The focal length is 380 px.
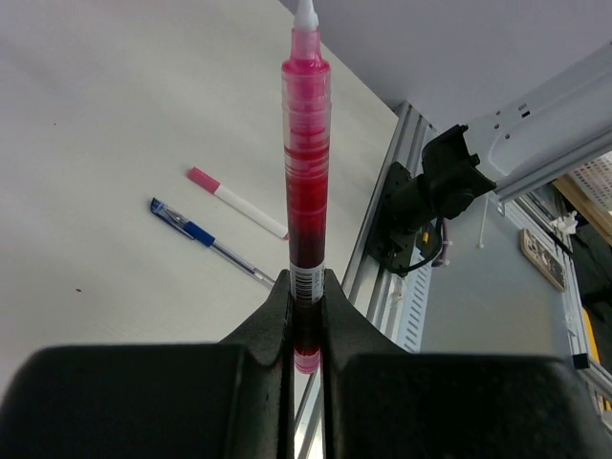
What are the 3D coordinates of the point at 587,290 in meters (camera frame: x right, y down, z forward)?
(2.391, 0.514, 3.211)

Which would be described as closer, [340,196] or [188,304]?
[188,304]

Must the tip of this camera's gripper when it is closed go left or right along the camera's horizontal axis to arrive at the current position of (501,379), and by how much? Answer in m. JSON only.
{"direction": "right", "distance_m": 0.018}

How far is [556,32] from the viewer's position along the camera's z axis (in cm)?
58.6

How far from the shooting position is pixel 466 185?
0.43 meters

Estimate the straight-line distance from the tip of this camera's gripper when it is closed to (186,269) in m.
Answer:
0.21

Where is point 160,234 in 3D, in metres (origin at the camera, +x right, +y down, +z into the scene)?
(-0.132, 0.003, 0.328)

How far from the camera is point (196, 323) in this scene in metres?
0.31

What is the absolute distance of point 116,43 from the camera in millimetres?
386

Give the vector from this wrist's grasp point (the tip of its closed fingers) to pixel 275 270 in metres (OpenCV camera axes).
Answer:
(-0.035, 0.022, 0.235)

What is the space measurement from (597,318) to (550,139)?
11.530ft

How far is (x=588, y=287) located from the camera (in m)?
3.26

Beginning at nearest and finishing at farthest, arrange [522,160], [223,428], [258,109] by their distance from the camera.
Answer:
[223,428] < [522,160] < [258,109]

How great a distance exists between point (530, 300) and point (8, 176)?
0.77 meters

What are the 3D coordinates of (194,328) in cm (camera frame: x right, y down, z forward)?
(-9.7, 8.1, 31.0)

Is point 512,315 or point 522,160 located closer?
point 522,160

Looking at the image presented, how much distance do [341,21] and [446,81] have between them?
0.22 meters

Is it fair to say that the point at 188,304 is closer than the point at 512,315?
Yes

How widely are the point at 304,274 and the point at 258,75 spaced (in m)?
0.46

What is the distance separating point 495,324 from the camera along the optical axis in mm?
585

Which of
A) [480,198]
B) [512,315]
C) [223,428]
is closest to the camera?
[223,428]

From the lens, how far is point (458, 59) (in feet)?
2.15

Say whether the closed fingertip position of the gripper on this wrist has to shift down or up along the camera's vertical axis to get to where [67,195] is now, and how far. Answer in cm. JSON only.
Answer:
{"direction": "up", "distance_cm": 4.7}

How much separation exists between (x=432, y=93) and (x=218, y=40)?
0.42 metres

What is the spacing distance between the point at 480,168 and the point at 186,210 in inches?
12.45

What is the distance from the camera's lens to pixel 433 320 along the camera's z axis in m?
0.50

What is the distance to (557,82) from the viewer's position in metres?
0.37
